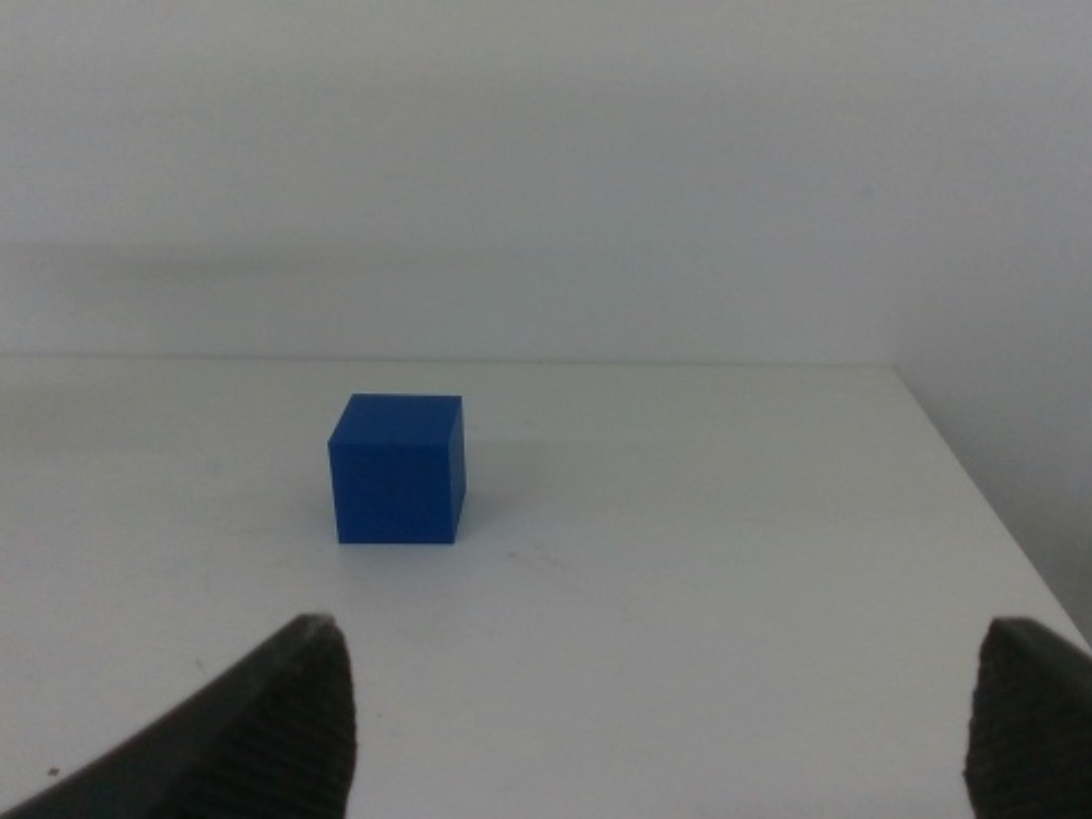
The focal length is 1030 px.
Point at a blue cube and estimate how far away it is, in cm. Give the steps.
Pixel: (399, 481)
Edges: (396, 396), (396, 542)
Size in the image = 542 - 396 = 146 px
Physical size ≈ 6.7 cm
Depth = focal length · physical size / size in the image = 1030 · 6.7 / 146 = 47.3 cm
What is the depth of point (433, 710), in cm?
36.9
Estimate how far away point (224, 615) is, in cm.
41.8
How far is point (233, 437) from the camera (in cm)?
56.1
